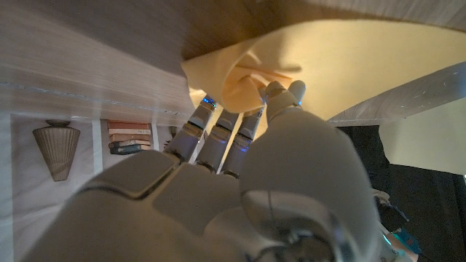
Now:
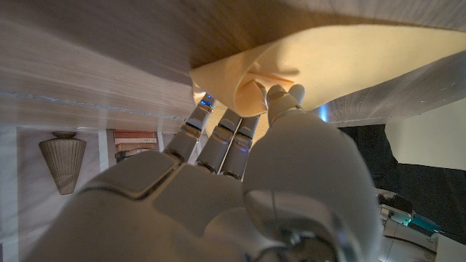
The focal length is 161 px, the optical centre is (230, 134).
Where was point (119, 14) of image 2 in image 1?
out of view
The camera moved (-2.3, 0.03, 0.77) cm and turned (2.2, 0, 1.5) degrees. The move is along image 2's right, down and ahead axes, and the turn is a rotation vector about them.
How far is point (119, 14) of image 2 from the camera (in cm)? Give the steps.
Same point in image 1: out of view, so can't triangulate
Depth by eye ≈ 7.9 cm
